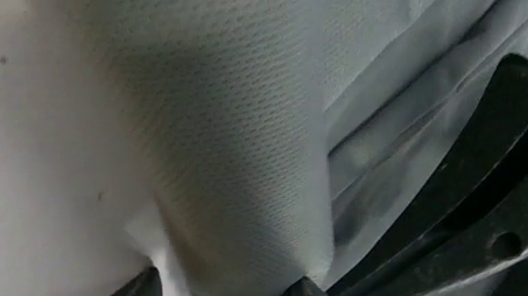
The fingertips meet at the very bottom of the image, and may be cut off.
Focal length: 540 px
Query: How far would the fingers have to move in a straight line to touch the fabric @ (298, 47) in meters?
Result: 0.075m.
